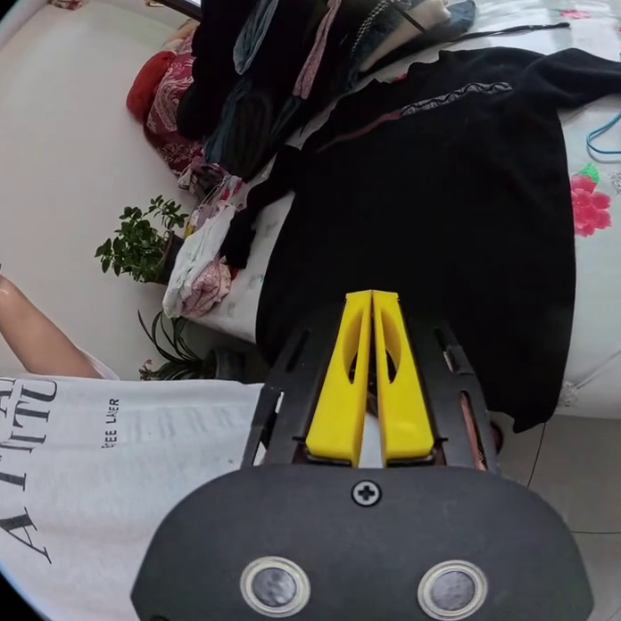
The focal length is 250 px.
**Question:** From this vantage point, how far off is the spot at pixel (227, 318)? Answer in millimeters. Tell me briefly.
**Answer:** Around 715 millimetres.

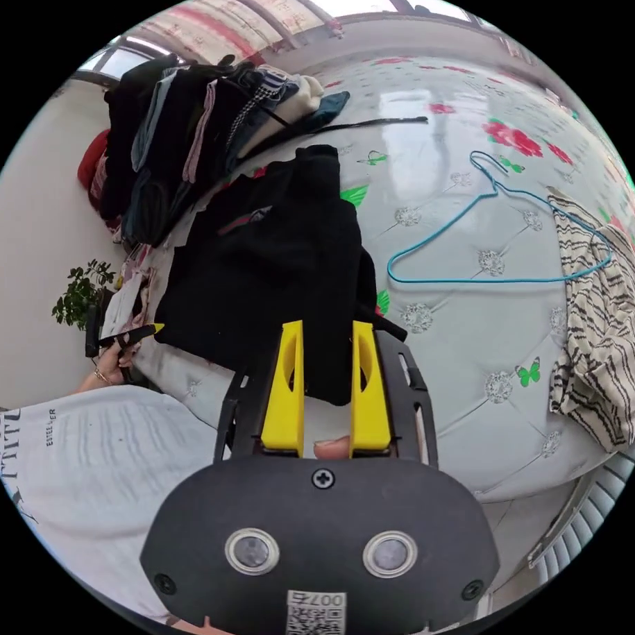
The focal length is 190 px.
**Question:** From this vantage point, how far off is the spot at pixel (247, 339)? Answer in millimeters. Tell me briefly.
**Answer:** Around 286 millimetres.

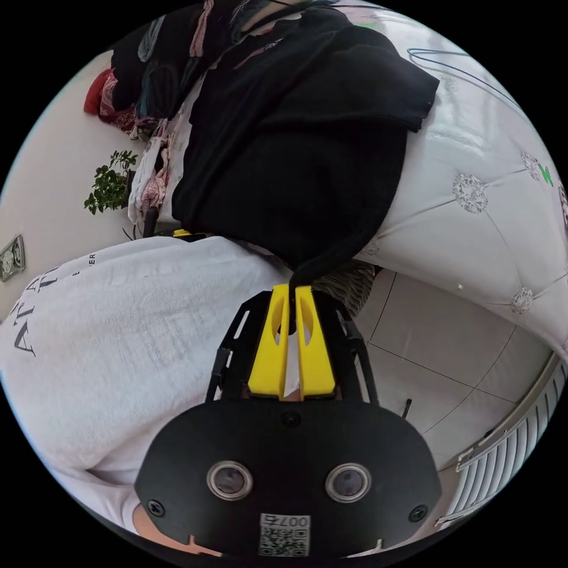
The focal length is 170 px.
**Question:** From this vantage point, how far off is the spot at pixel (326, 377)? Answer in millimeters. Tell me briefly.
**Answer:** Around 61 millimetres.

